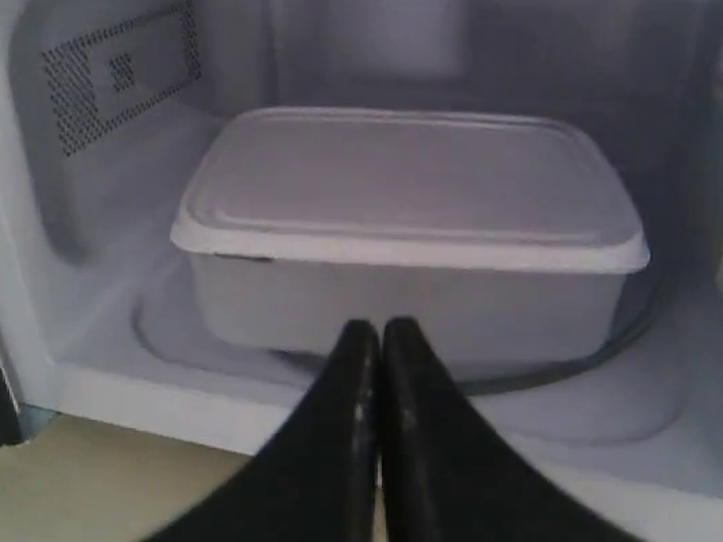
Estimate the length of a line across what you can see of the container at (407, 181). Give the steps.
True span ≈ 18.0 cm
Opposite edges: (172, 229), (648, 257)
Span in pixels = sqrt((648 - 172)^2 + (257 - 229)^2) = 477 px
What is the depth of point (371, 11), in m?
0.499
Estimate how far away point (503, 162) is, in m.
0.316
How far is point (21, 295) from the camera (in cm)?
27.9
